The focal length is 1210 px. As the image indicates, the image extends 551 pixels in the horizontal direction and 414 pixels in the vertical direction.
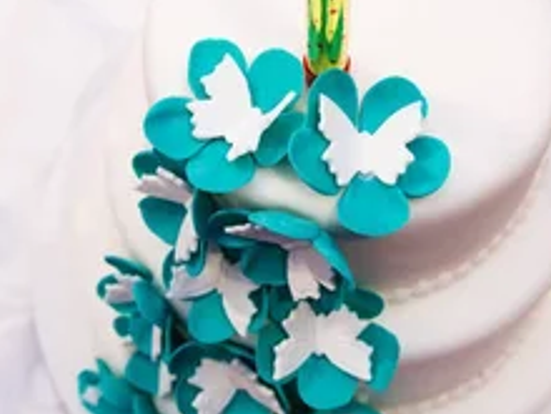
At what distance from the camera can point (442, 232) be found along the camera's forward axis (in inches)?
21.7

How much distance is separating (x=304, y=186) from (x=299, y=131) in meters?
0.03

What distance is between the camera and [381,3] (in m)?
0.57

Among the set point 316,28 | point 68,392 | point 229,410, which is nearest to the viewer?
point 316,28

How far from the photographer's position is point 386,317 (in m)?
0.59

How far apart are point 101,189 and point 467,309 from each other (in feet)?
0.95

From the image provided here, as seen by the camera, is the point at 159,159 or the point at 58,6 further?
the point at 58,6

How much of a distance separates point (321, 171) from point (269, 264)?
0.16 feet

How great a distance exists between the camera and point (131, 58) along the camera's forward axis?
2.47ft

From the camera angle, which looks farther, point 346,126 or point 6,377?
point 6,377

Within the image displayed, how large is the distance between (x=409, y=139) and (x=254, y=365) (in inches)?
5.9

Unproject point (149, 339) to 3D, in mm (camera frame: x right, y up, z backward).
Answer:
(-66, -69, -639)

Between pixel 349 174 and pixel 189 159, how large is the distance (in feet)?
0.23

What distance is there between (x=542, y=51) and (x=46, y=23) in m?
0.46

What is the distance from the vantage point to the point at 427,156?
524 millimetres

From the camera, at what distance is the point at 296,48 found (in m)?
0.56

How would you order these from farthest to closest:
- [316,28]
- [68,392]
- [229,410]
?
[68,392], [229,410], [316,28]

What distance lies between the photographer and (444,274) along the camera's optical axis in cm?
60

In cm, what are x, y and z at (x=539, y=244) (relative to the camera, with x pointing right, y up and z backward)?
(13, -2, -62)

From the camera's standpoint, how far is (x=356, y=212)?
0.51 m

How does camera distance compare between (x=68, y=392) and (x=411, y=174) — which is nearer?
(x=411, y=174)

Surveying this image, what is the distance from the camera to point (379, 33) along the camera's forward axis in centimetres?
56

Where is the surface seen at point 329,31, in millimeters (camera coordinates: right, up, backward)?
(23, 74, -506)
